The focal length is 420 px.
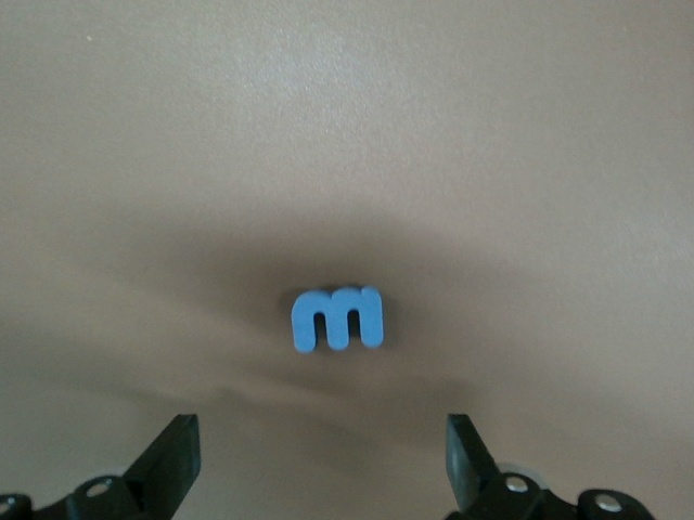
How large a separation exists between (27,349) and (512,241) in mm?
207

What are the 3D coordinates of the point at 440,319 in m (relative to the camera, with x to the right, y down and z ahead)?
(0.039, 0.023, 0.181)

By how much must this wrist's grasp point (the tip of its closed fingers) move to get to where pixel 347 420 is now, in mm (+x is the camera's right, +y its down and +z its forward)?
(9, 8, 24)

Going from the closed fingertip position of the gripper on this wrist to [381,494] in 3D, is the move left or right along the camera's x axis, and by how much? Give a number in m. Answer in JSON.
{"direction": "right", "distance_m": 0.025}

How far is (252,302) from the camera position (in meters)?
0.17

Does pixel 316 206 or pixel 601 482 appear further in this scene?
pixel 601 482

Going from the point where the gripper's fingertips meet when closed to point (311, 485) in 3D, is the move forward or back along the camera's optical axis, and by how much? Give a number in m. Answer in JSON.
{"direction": "forward", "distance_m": 0.030}

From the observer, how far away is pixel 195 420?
0.15 metres

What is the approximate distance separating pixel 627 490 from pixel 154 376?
9.04 inches

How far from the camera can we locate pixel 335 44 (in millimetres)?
156

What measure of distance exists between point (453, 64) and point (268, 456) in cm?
18.4

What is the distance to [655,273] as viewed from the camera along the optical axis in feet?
0.60

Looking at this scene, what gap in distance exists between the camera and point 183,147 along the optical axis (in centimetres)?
16.1

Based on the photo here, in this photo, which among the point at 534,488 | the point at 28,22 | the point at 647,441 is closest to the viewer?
the point at 534,488

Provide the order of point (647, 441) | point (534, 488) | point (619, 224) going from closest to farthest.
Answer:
point (534, 488), point (619, 224), point (647, 441)

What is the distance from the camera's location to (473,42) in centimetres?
15.9

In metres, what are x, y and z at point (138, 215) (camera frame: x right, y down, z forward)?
(-0.084, -0.020, 0.165)

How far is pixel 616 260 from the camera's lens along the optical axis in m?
0.18

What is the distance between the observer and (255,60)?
6.14 inches

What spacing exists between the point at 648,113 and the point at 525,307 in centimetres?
9.2

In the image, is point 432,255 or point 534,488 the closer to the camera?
point 534,488

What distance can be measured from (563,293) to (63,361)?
0.21 metres

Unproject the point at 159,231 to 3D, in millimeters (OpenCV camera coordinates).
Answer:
(-76, -13, 167)

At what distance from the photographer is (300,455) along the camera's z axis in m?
0.19

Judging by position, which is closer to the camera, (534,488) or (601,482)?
(534,488)

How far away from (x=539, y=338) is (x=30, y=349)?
0.22 meters

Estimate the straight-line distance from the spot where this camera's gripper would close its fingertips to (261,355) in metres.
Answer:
0.04
